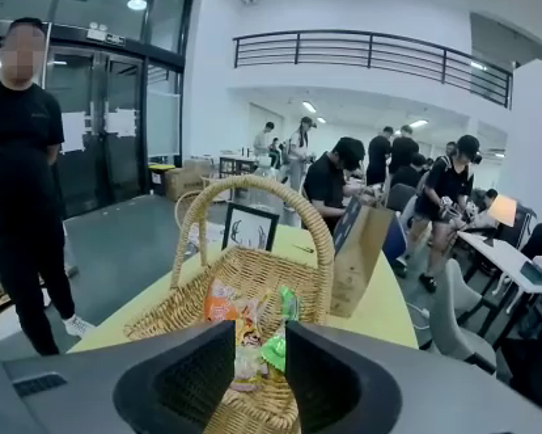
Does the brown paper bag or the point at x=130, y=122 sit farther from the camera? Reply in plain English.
The point at x=130, y=122, by depth.
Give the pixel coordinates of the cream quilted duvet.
I'd need a view that shows the cream quilted duvet, and this one doesn't.
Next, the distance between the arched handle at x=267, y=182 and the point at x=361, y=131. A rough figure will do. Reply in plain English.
approx 8.1 m
